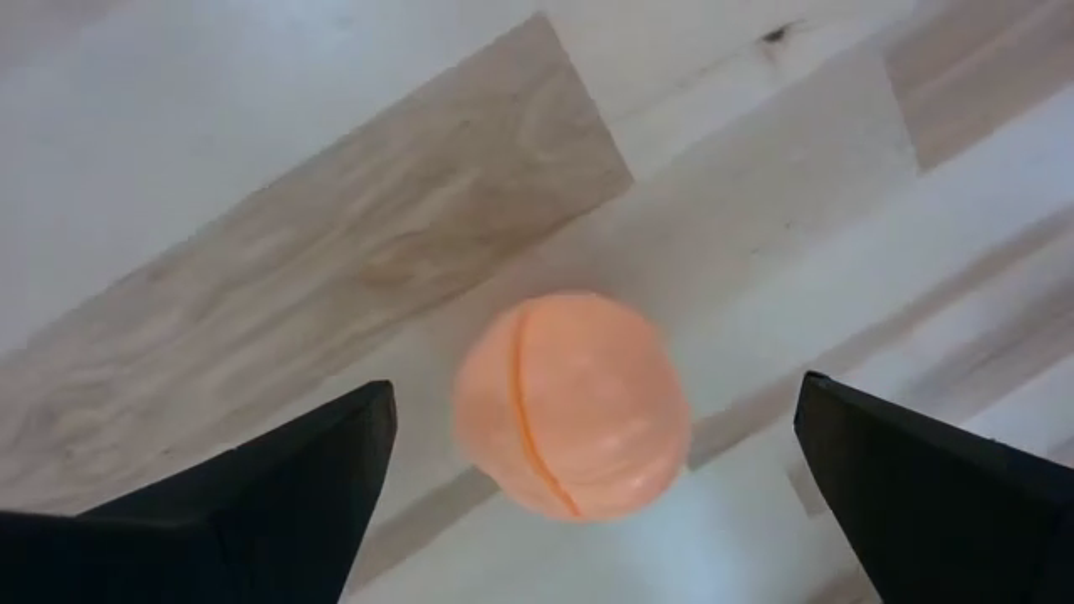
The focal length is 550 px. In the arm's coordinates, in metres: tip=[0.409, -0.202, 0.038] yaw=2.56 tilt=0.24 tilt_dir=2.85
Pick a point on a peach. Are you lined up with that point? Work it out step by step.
Peach: pixel (571, 405)
Where the gripper would land: (592, 402)
Gap right in the picture ≈ -0.005 m
Gap up in the picture ≈ 0.000 m
Picture right, in the arm's axes = (cos(yaw), sin(yaw)) = (cos(2.56), sin(2.56)) = (-0.836, 0.549)
Picture up, in the arm's axes = (-sin(yaw), cos(yaw)) = (-0.549, -0.836)
Move = gap right × picture right + gap up × picture up = -0.005 × (-0.836, 0.549) + 0.000 × (-0.549, -0.836) = (0.004, -0.003) m
Target = tip + move = (0.409, -0.202) + (0.004, -0.003) = (0.413, -0.205) m
Distance to move = √(0.004² + (-0.003)²) = 0.005 m
Lined up (within 0.02 m)? 0.005 < 0.02, so yes
